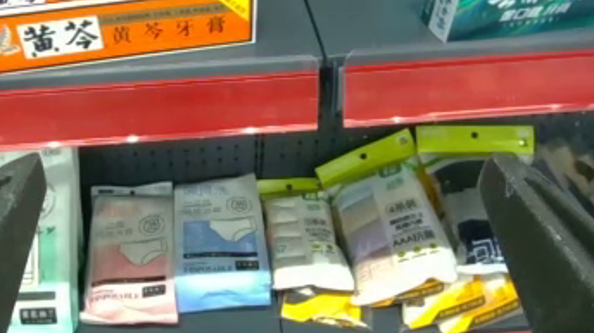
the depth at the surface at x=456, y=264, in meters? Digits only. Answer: 0.677
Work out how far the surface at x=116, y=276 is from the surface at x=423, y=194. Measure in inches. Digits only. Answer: 15.9
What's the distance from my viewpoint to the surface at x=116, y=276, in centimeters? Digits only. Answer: 67.9
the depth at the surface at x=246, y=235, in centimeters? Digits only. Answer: 73.0
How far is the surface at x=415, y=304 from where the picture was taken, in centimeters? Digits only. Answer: 69.7
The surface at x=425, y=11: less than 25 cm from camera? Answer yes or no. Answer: No
